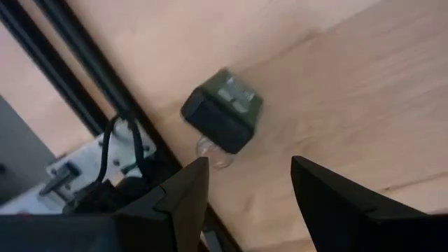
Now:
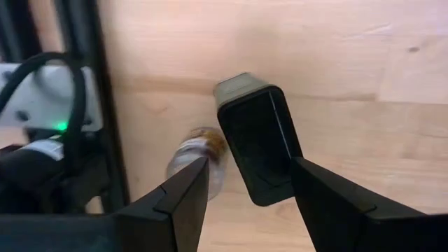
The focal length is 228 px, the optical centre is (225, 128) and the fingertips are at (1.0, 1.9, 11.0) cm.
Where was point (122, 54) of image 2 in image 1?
[147, 100]
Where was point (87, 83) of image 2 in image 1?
[137, 126]
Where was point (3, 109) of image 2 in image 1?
[106, 163]
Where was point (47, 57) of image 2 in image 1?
[113, 120]
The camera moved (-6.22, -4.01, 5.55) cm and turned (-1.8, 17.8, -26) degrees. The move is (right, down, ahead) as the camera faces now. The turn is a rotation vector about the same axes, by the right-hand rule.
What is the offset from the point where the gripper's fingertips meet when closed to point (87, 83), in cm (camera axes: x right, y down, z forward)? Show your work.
Match in image 1: (137, 126)
Lens distortion: small
Corrected for the turn = (137, 126) rotated by (1.8, -17.8, 26) degrees = (58, 54)
Parallax in x = 58 - 87 = -29 px
Pixels from centre = 58 - 225 = -167 px
Depth = (focal length * move right - pixels from centre * move ahead) / parallax = (228 * (-6.22) - (-167) * 5.55) / (-29) = (-1418.16 - (-926.85)) / (-29) = -491.31 / (-29) = 16.9 cm
Right of the camera: about -10.4 cm
Down from the camera: about -3.4 cm
From the fingertips = (right, down, depth) - fingertips = (-10.4, -3.4, 16.9) - (1.0, 1.9, 11.0) = (-11.4, -5.3, 5.9) cm
If I closed now, would that point be between the fingertips? no
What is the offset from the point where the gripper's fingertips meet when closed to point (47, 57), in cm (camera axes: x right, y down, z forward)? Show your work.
Match in image 1: (113, 120)
Lens distortion: small
Corrected for the turn = (113, 120) rotated by (1.8, -17.8, 26) degrees = (29, 32)
Parallax in y = 32 - 57 = -25 px
Pixels from centre = 32 - 128 = -96 px
Depth = (focal length * move down - pixels from centre * move ahead) / parallax = (228 * (-4.01) - (-96) * 5.55) / (-25) = (-914.28 - (-532.8)) / (-25) = -381.48 / (-25) = 15.3 cm
Right of the camera: about -12.2 cm
Down from the camera: about -4.8 cm
From the fingertips = (right, down, depth) - fingertips = (-12.2, -4.8, 15.3) - (1.0, 1.9, 11.0) = (-13.2, -6.7, 4.3) cm
If I closed now, would that point be between the fingertips? no
